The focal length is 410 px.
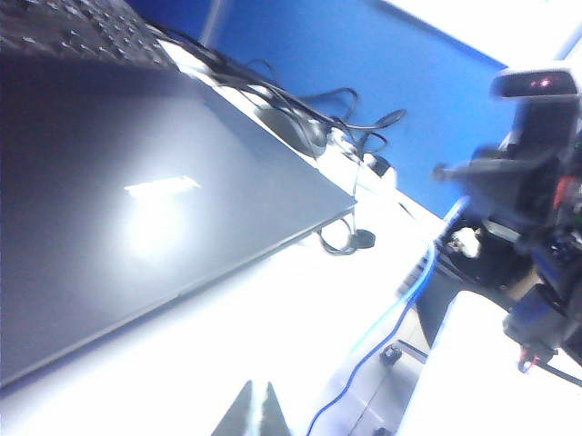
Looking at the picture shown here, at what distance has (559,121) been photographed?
31.3 centimetres

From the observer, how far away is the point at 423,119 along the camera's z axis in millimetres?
711

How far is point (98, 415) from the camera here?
0.510 ft

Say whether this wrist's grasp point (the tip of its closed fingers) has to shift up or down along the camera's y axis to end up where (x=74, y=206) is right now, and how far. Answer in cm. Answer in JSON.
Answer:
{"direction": "up", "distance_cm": 4.4}

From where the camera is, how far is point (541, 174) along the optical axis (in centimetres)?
29.7

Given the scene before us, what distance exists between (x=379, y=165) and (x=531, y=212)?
0.42m

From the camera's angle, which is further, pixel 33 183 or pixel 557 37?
pixel 557 37

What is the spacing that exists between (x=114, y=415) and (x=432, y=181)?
66.9 cm

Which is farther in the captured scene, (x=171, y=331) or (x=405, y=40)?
(x=405, y=40)

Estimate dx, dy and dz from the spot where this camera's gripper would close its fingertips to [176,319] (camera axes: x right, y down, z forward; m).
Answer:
(-0.052, 0.012, 0.112)

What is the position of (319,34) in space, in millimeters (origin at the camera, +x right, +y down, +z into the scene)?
(38, -334, 751)

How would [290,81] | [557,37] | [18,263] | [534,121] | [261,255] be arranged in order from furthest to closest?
[290,81], [557,37], [534,121], [261,255], [18,263]

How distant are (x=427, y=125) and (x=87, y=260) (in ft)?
2.08

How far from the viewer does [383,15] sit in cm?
69.4

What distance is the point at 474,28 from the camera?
2.115 feet

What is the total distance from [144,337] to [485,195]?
0.25 m

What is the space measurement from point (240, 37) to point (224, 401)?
789mm

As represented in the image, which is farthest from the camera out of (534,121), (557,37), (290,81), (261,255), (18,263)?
(290,81)

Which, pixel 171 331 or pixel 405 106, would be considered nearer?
pixel 171 331

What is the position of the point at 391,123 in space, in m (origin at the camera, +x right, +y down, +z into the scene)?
(0.163, -0.168, 0.726)

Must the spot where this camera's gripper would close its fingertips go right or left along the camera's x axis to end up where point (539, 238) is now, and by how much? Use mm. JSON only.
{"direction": "right", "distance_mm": 183}

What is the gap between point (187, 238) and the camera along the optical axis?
0.24m

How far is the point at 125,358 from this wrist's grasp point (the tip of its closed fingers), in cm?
10.8

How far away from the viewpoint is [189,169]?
296 millimetres

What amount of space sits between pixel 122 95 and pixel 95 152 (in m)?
0.10

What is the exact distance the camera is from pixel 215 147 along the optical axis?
0.34m

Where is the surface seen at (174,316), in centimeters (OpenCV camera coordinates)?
(-6.3, 4.9, 20.8)
